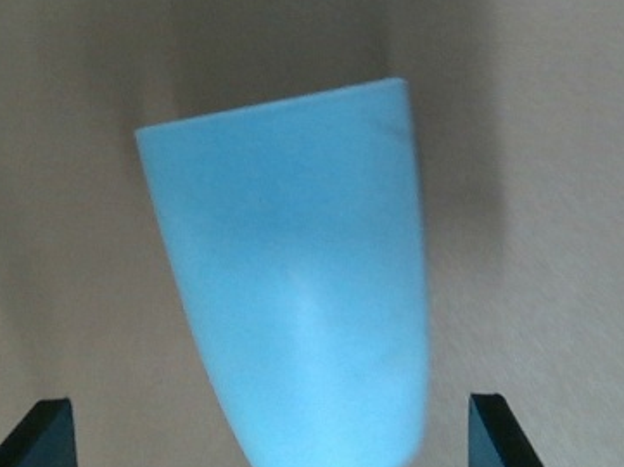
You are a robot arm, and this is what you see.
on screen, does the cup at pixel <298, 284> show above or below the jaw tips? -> Above.
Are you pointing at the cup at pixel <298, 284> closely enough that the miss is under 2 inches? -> Yes.
